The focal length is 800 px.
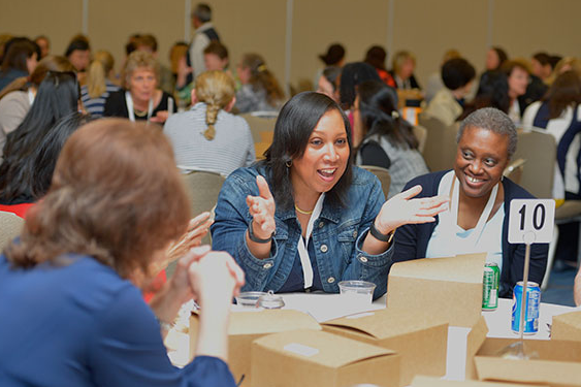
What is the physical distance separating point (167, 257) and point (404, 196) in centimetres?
75

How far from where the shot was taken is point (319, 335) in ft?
5.31

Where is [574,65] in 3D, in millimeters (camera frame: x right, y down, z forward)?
(2816, -1270, 7954)

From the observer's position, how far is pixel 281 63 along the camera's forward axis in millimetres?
11707

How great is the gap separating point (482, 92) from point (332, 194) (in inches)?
147

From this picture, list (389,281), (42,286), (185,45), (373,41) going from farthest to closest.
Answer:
1. (373,41)
2. (185,45)
3. (389,281)
4. (42,286)

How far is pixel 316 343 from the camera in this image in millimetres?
1569

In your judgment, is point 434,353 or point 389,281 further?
point 389,281

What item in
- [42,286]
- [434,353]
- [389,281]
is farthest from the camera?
[389,281]

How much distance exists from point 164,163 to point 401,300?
106cm

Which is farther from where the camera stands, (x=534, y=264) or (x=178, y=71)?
(x=178, y=71)

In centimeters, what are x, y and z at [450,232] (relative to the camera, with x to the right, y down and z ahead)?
(54, 13, 269)

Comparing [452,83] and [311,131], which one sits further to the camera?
[452,83]

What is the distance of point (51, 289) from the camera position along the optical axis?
1156 mm

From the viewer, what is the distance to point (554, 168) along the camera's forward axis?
16.9 feet

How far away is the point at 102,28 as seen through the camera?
10.7 metres

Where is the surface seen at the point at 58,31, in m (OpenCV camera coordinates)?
(-3.07, -2.14, 10.54)

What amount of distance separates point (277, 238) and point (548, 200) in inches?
34.2

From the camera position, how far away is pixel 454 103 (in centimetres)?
730

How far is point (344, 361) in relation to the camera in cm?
146

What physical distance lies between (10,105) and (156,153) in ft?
12.1

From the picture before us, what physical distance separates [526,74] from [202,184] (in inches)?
203

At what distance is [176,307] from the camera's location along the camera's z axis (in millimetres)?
1431
